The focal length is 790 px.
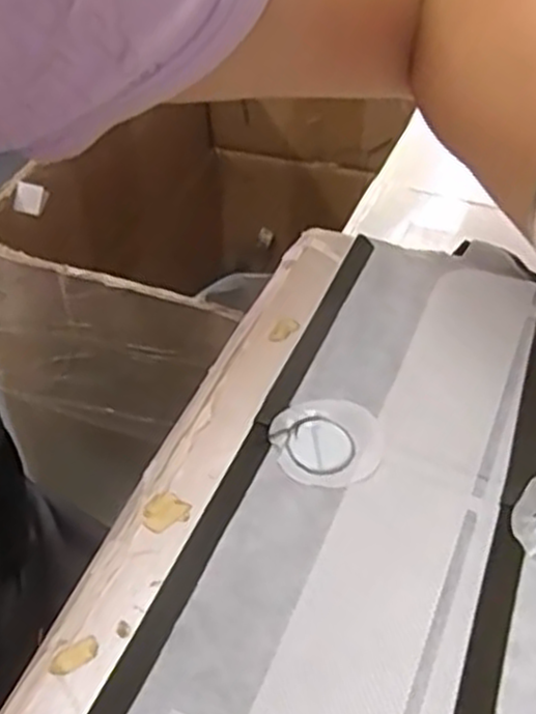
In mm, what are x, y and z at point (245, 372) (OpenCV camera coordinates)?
(-9, 6, 290)

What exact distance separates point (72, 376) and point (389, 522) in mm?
319

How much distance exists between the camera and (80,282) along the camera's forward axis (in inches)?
17.97

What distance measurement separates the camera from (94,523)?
50.5cm

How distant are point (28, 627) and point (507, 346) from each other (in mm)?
281

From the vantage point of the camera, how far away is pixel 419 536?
0.244 m

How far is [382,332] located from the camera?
304mm

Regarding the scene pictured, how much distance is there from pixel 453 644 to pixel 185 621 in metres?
0.075

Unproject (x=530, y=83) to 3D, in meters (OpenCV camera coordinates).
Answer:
(0.075, -0.079, 0.244)

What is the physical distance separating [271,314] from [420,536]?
10.9 centimetres

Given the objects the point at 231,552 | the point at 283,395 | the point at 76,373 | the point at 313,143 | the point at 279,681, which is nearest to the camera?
the point at 279,681

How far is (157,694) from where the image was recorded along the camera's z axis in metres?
0.203

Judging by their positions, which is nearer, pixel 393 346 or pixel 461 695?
pixel 461 695

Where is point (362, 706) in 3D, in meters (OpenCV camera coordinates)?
(0.025, 0.093, 0.205)

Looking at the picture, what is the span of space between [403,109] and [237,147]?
0.162 m

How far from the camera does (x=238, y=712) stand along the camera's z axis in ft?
0.660

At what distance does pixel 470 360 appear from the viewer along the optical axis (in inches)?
11.70

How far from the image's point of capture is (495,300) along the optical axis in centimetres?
31.8

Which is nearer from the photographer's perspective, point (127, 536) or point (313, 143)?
point (127, 536)

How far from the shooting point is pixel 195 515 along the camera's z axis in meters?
0.245

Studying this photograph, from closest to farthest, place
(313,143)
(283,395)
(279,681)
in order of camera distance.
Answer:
(279,681) → (283,395) → (313,143)

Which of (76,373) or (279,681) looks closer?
(279,681)

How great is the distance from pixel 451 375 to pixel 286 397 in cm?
6.2
